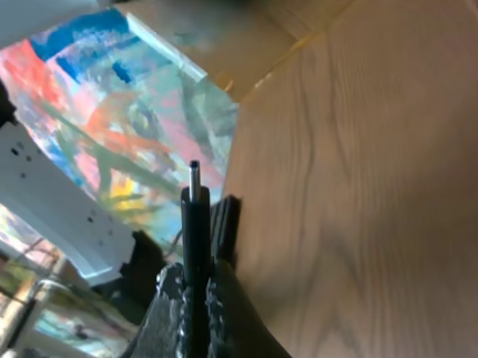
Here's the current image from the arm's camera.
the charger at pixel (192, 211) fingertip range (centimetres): 2.3
